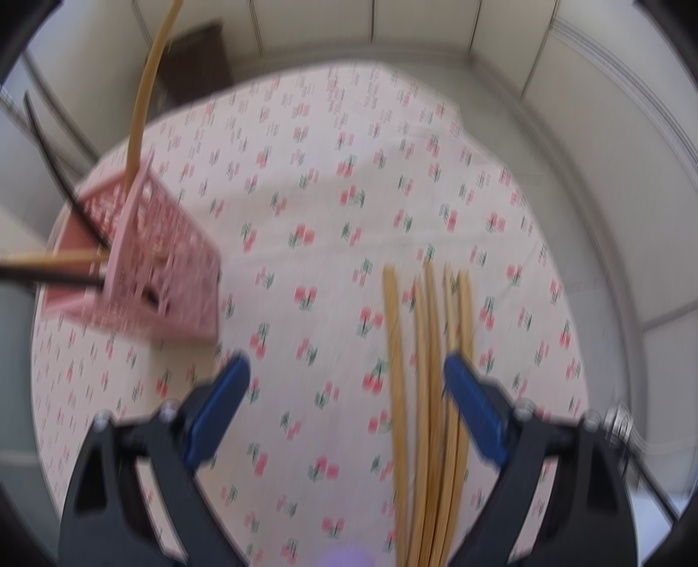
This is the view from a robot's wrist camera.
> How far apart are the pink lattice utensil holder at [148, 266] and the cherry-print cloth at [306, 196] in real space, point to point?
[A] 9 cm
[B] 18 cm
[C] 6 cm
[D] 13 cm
[D]
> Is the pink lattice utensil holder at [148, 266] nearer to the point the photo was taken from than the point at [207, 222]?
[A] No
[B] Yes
[B]
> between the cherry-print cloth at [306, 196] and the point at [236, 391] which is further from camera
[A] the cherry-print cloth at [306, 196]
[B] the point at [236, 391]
[A]
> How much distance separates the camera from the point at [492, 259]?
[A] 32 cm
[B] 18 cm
[B]
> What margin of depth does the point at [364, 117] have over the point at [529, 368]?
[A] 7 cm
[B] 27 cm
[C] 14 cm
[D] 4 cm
[A]
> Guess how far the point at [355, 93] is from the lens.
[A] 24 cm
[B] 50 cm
[A]
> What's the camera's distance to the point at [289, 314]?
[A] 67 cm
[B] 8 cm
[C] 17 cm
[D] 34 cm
[C]
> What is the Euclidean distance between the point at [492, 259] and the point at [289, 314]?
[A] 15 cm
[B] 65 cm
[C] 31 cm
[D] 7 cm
[A]
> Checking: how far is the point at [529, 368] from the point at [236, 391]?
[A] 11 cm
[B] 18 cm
[B]
